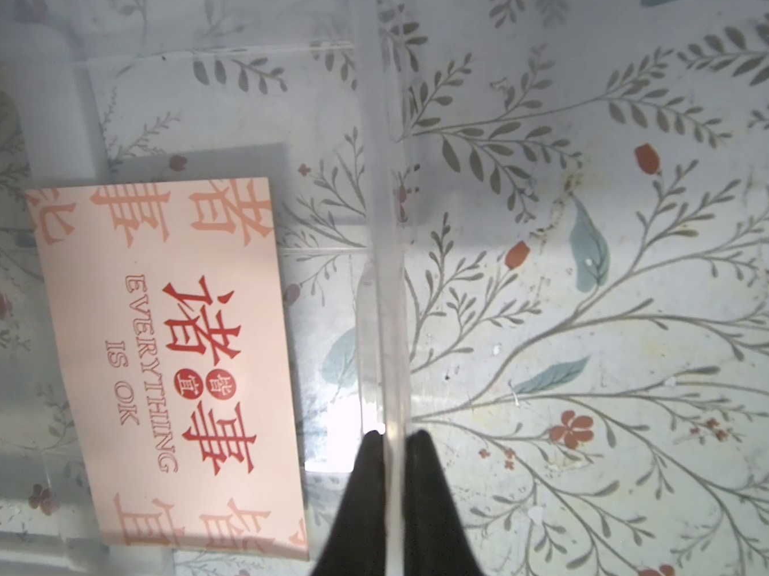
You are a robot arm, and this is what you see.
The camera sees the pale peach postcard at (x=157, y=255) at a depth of 14.7cm.
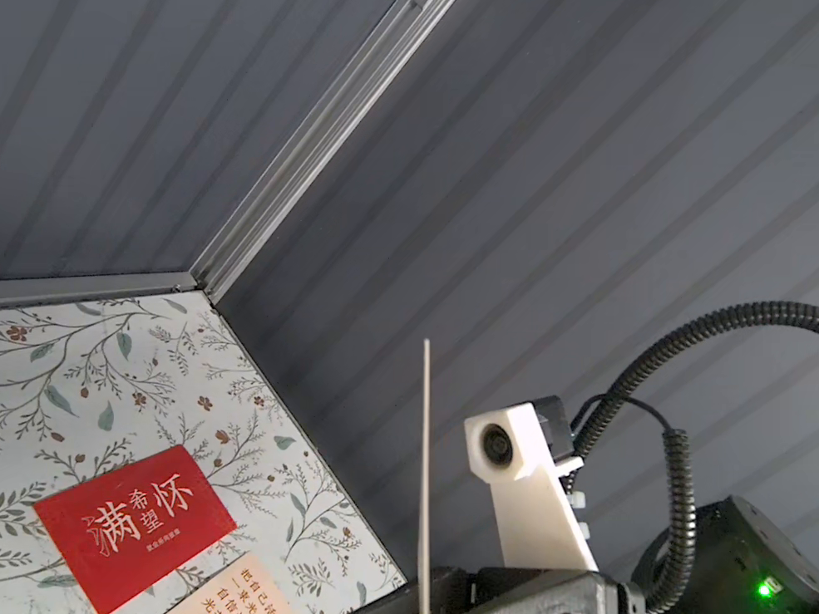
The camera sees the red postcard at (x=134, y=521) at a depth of 45.6cm.
